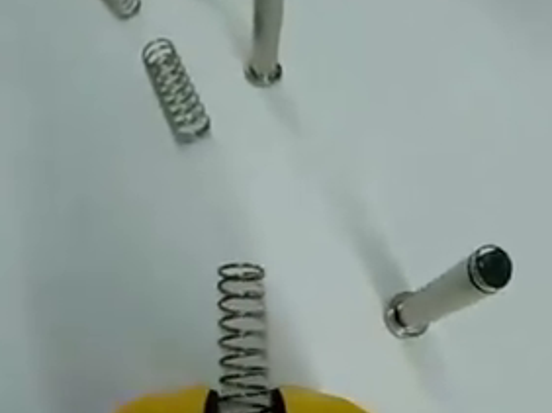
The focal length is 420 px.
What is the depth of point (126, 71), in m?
0.18
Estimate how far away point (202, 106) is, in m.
0.17
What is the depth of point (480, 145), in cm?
16.2
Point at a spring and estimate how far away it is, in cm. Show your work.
Pixel: (241, 280)
Edge pixels: (218, 343), (267, 342)
Size in the image = √((267 − 218)² + (343 − 342)²) = 49 px
True size ≈ 1.6 cm
Distance = focal length × true size ÷ size in the image = 420 × 1.6 ÷ 49 = 13.7 cm
